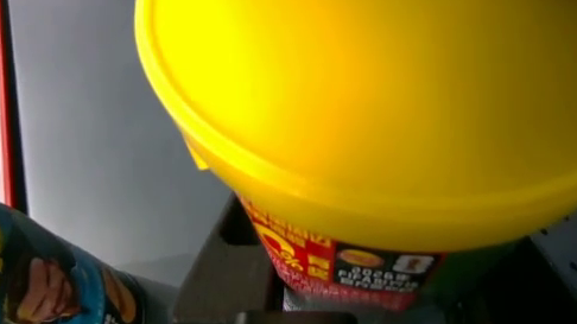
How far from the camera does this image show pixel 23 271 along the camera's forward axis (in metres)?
0.132

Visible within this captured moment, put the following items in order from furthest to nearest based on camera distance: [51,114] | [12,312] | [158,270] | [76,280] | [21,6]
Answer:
[21,6], [51,114], [158,270], [76,280], [12,312]

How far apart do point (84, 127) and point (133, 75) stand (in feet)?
0.186

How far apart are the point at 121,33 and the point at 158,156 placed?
0.458 ft

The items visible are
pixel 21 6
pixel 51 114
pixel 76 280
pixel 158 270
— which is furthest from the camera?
pixel 21 6

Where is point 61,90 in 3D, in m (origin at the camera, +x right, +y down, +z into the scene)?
(-0.174, -0.055, 0.313)

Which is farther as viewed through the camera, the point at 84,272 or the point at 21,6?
the point at 21,6

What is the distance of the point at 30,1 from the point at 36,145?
17.5cm

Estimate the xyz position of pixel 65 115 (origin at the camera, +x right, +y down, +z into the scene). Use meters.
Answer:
(-0.163, -0.034, 0.300)

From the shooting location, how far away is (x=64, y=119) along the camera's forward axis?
0.298m

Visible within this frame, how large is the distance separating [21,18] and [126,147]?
0.623 ft

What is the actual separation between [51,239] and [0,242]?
31 millimetres

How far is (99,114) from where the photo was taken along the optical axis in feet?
0.984

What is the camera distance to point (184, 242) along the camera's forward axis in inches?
9.51

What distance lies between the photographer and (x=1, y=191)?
0.882ft

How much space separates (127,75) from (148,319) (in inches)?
7.55

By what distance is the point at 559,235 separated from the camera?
20.0 centimetres

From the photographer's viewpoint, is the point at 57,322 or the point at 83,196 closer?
the point at 57,322

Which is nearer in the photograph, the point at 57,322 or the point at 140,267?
the point at 57,322

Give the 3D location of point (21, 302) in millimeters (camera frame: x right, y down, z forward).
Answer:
(-82, 43, 130)

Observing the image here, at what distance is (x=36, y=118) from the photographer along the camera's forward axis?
30.0cm

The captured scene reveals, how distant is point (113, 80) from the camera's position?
1.044 ft

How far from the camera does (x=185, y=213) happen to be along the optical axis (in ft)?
0.829
